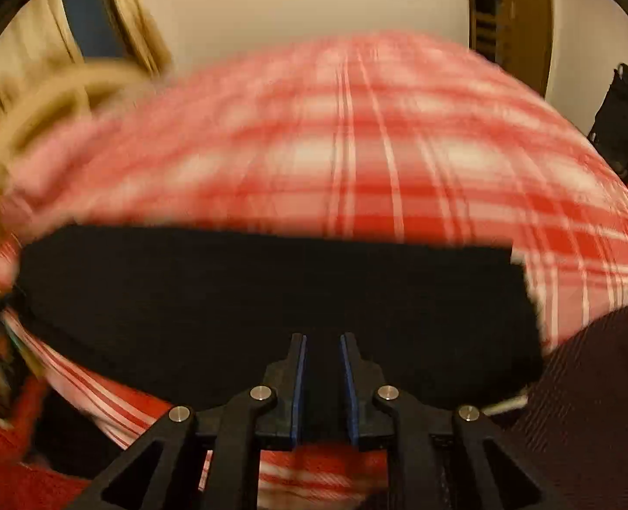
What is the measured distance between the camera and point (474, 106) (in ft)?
1.173

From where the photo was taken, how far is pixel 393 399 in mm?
72

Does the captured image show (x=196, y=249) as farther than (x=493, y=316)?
Yes

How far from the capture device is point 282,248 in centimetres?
21.8

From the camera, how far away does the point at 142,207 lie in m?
0.327

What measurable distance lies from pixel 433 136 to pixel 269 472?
383 millimetres

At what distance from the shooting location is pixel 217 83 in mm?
752

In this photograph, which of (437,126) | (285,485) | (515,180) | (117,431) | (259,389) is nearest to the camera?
(259,389)

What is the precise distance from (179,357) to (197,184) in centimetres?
22.9

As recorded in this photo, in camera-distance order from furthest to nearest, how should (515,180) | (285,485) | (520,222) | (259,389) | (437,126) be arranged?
(437,126) → (515,180) → (520,222) → (285,485) → (259,389)

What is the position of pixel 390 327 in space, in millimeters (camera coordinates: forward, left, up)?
(164, -49, -46)

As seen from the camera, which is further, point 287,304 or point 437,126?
point 437,126

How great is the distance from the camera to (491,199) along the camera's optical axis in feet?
0.712

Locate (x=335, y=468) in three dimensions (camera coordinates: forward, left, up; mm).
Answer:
(117, -12, -122)

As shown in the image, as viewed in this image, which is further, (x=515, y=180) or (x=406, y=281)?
(x=515, y=180)

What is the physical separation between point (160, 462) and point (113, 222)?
15.95 inches

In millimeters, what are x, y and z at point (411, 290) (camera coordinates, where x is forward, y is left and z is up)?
(177, -68, -24)

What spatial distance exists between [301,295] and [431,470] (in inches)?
6.00

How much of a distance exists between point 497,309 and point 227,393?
0.195m

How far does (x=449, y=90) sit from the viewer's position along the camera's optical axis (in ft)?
1.356

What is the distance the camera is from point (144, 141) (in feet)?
1.749

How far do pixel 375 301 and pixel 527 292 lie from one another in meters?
0.124

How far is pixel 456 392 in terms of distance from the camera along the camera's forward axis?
0.420ft
